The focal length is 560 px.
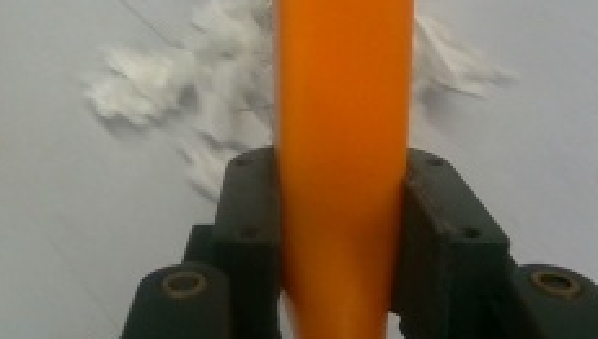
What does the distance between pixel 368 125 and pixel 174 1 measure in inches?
7.28

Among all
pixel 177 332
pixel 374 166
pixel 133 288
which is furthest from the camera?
pixel 133 288

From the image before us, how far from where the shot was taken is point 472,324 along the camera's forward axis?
0.255 feet

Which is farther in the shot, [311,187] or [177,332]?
[311,187]

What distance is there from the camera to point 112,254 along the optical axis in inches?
8.47

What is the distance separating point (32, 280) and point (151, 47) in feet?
0.355

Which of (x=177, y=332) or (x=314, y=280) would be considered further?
(x=314, y=280)

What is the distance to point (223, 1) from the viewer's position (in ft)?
0.801

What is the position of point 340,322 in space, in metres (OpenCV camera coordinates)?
(0.007, 0.026, 0.095)

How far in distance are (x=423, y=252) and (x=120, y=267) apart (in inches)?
6.20

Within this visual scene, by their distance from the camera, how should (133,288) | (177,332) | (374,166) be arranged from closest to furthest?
(177,332), (374,166), (133,288)

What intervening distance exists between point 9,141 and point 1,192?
0.024m

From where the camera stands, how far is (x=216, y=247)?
7.7cm

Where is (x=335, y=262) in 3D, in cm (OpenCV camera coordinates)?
(0.6, 1.5, 9.4)

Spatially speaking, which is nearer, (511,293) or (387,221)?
(511,293)

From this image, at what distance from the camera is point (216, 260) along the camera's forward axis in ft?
0.252

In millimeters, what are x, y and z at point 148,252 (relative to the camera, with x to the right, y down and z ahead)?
(-57, 32, 213)

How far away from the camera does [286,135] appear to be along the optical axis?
0.093 meters

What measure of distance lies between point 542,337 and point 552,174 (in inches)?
5.91

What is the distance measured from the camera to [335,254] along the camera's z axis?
3.68 inches

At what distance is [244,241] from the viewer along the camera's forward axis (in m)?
0.076

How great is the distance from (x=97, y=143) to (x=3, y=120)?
0.162ft

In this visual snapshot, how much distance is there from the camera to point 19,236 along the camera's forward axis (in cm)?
22.5
